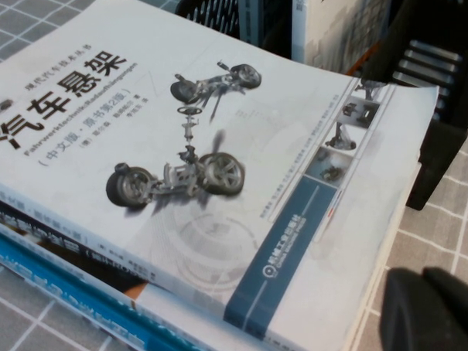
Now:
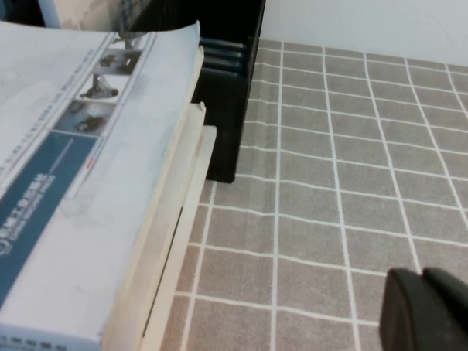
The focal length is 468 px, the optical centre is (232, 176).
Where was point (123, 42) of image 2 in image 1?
[364, 91]
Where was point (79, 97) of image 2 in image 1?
[324, 144]
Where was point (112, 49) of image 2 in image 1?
[354, 97]
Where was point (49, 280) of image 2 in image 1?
[301, 307]
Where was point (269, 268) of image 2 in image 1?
hidden
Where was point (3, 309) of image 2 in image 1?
[272, 320]
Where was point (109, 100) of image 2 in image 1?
[348, 152]
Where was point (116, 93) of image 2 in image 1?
[354, 146]
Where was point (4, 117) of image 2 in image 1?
[270, 155]
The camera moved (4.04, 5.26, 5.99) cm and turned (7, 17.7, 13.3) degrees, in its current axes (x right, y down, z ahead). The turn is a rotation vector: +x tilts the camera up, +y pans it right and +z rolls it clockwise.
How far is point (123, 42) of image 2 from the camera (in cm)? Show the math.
Match in image 1: (364, 91)
Lens distortion: small
Corrected for the turn = (364, 91) rotated by (-7, -17.7, -13.3) degrees = (201, 140)
Disparity in y = 140 - 42 = 98 px
Pixels from centre = 140 - 176 = -36 px
Depth = (focal length * move down - pixels from centre * move ahead) / disparity = (468 * 5.26 - (-36) * 5.99) / 98 = (2461.68 - (-215.64)) / 98 = 2677.32 / 98 = 27.3 cm
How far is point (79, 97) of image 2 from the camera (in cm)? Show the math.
Match in image 1: (324, 144)
Lens distortion: small
Corrected for the turn = (324, 144) rotated by (-7, -17.7, -13.3) degrees = (176, 198)
Disparity in y = 198 - 97 = 101 px
Pixels from centre = 198 - 176 = 22 px
Depth = (focal length * move down - pixels from centre * move ahead) / disparity = (468 * 5.26 - 22 * 5.99) / 101 = (2461.68 - 131.78) / 101 = 2329.9 / 101 = 23.1 cm
